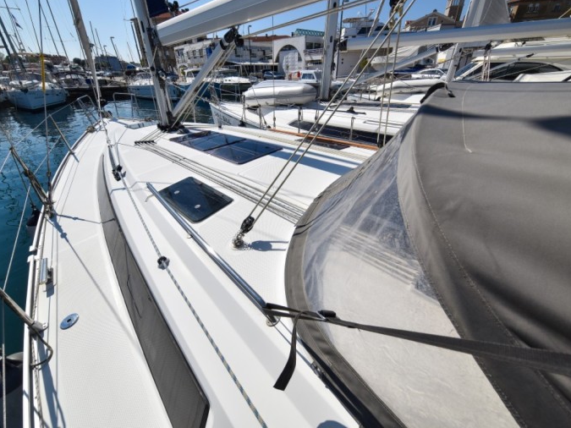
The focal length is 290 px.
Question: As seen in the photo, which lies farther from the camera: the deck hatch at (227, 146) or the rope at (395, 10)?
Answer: The deck hatch

